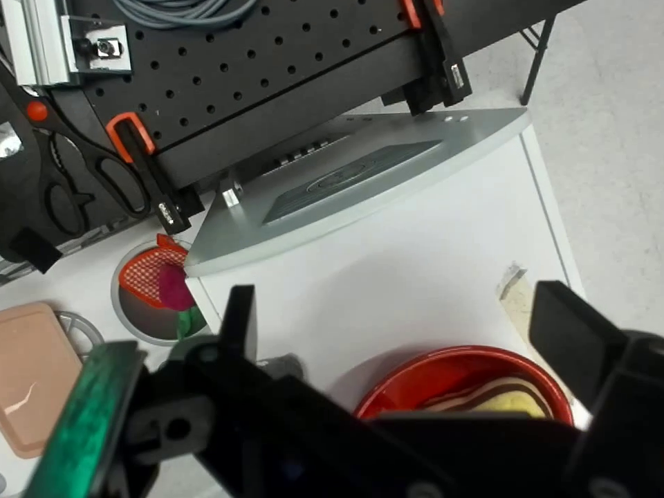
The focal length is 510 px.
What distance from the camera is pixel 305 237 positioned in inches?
11.70

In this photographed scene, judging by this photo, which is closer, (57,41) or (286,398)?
(286,398)

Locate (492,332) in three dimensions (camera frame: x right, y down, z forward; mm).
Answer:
(118, 62, 384)

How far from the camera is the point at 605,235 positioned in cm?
129.5

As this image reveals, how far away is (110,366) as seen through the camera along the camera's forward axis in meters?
0.10

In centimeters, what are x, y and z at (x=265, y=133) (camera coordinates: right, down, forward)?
(-6.0, -10.2, 44.8)

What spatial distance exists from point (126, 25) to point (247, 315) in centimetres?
36.4

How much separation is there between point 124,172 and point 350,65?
0.22 meters

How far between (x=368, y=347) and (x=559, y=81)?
1053 mm

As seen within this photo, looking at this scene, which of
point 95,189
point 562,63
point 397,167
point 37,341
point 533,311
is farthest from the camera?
point 562,63

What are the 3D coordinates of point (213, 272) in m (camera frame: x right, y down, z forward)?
(-0.076, 0.015, 0.322)

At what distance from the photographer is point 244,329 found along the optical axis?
12.6cm

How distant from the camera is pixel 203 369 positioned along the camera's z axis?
10.8cm

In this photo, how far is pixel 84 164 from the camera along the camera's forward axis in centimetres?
43.5

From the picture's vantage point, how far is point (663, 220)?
1.31m

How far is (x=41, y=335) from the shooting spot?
2.306 ft

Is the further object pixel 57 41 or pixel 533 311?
pixel 57 41

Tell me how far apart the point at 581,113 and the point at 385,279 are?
1062 millimetres

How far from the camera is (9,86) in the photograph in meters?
0.41

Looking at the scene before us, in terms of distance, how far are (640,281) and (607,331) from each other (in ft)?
4.61

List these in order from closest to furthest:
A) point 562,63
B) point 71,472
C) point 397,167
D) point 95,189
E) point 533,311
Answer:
1. point 71,472
2. point 533,311
3. point 397,167
4. point 95,189
5. point 562,63

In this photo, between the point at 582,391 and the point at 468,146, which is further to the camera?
the point at 468,146

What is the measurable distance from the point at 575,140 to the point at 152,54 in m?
1.09
